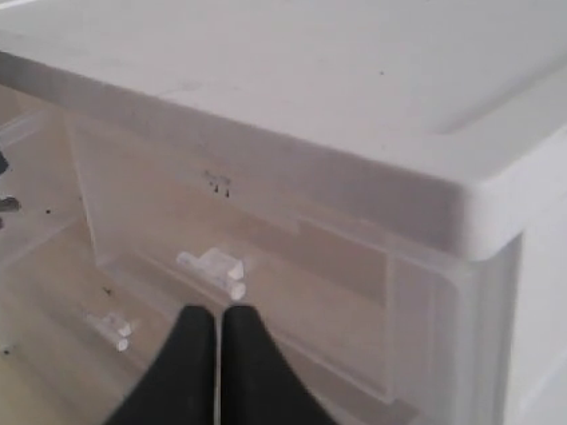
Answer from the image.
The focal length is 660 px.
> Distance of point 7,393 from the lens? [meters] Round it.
Roughly 0.41 meters.
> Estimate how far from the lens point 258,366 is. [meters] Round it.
Roughly 0.09 meters.
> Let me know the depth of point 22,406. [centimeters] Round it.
Roughly 40 centimeters.
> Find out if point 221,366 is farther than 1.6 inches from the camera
Yes.
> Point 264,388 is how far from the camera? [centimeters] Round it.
Roughly 9 centimeters.
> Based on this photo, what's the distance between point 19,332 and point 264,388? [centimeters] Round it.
Roughly 42 centimeters.
